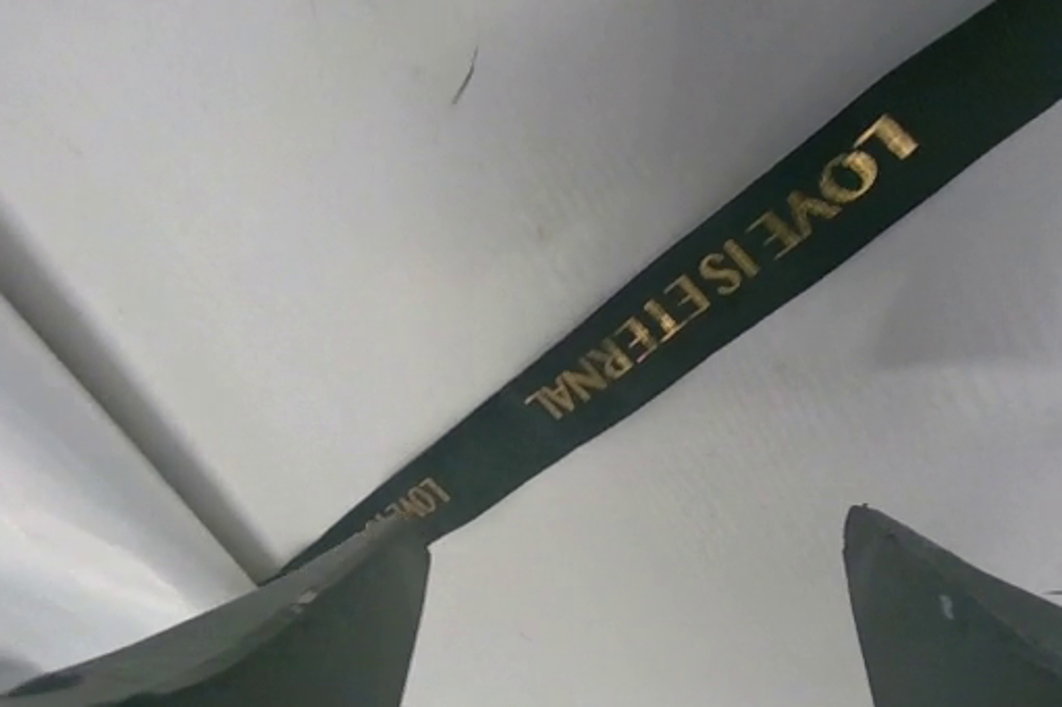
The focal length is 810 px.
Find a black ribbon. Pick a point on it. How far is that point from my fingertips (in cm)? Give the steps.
Where the fingertips would meet: pixel (635, 527), depth ≈ 14.9 cm
Black ribbon: pixel (1029, 46), depth ≈ 13.3 cm
Forward = object depth - fingertip depth = 13.3 - 14.9 = -1.6 cm
Right of the fingertips ≈ 6.6 cm
Down from the fingertips ≈ -8.1 cm
Straight-line distance = sqrt(forward^2 + right^2 + down^2) = sqrt((-1.6)^2 + 6.6^2 + (-8.1)^2) = 10.6 cm
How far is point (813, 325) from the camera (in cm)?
17.5
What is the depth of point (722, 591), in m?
0.229
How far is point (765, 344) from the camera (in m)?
0.182
